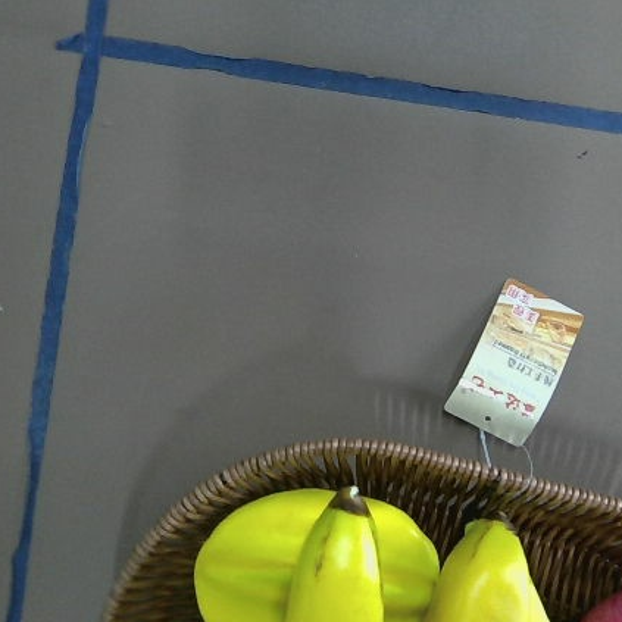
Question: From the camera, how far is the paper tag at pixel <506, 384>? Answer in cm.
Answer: Depth: 32.3 cm.

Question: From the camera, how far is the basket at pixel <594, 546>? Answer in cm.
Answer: Depth: 32.0 cm.

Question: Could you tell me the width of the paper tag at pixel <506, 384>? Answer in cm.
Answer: Roughly 4.1 cm.

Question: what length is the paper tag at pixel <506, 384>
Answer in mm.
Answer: I make the paper tag at pixel <506, 384> about 71 mm.

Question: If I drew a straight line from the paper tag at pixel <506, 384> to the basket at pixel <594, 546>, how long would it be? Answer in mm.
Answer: Around 86 mm, point to point.

